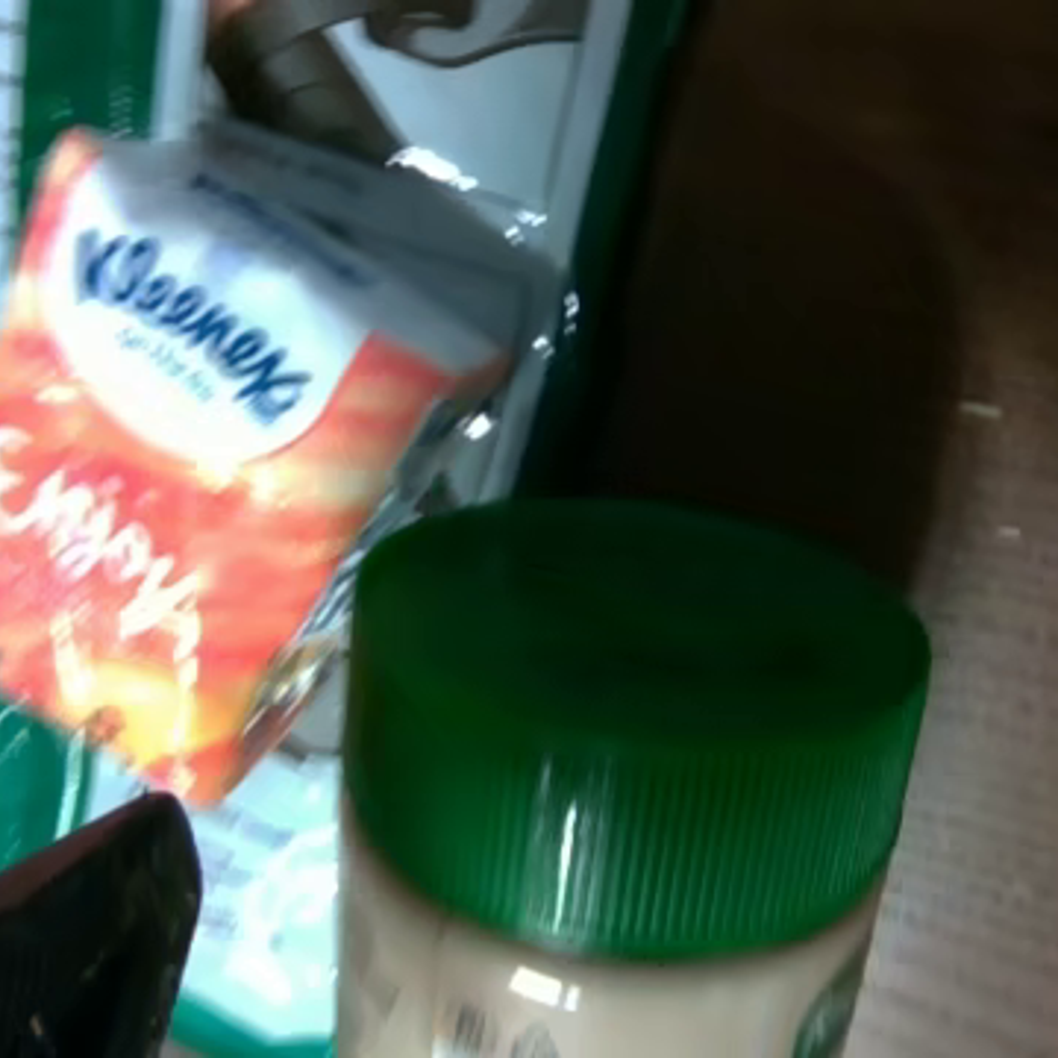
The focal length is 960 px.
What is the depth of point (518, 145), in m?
0.120
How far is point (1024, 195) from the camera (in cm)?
12.0
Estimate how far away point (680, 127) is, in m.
0.126
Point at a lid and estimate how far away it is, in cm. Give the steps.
Position in the image: (645, 674)
Endpoints: (356, 707), (912, 753)
Apparent size = sqrt((912 - 356)^2 + (753 - 707)^2) = 558 px
Actual size: about 5.6 cm
Depth = focal length * actual size / apparent size = 960 * 5.6 / 558 = 9.6 cm
